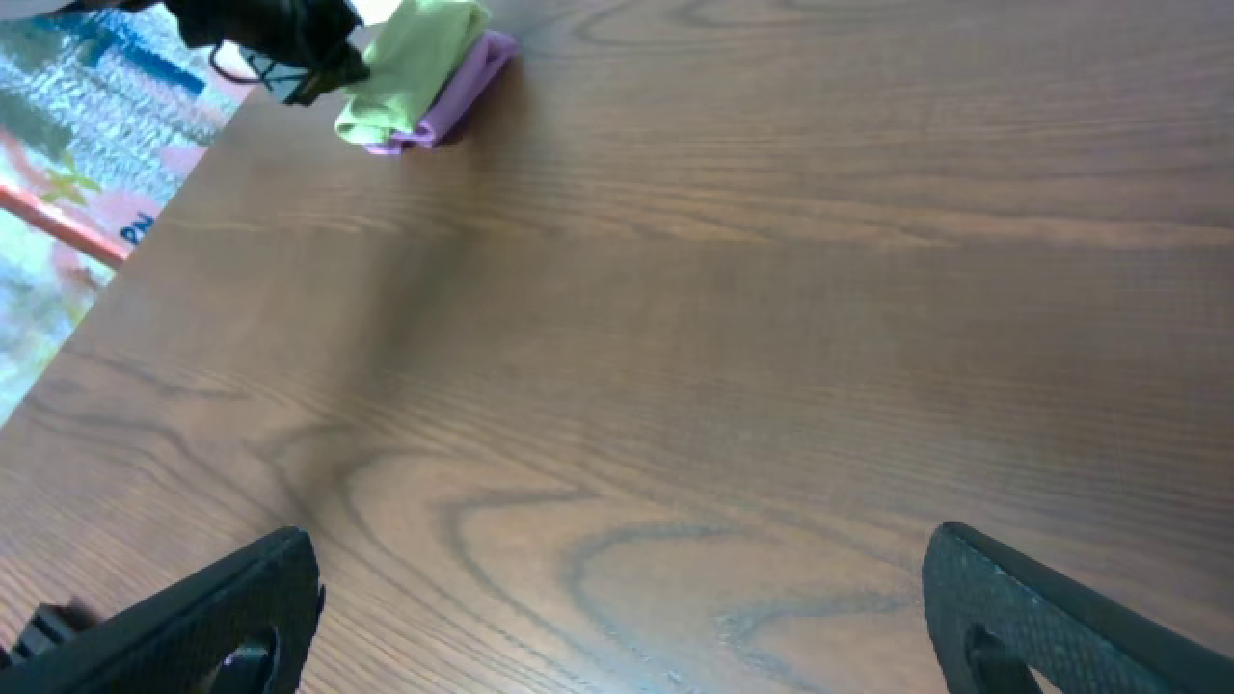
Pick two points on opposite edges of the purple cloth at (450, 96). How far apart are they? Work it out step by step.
Real span ≈ 17.0 cm
Opposite edges: (393, 153), (511, 37)
Span in pixels = √((511 − 393)² + (153 − 37)²) = 165 px
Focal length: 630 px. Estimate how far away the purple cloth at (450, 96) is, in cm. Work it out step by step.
Depth = focal length × real span ÷ span in pixels = 630 × 17.0 ÷ 165 = 64.9 cm
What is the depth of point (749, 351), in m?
0.36
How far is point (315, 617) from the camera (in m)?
0.10
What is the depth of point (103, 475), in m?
0.59
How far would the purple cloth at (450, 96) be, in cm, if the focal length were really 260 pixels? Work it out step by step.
Depth = focal length × real span ÷ span in pixels = 260 × 17.0 ÷ 165 = 26.8 cm
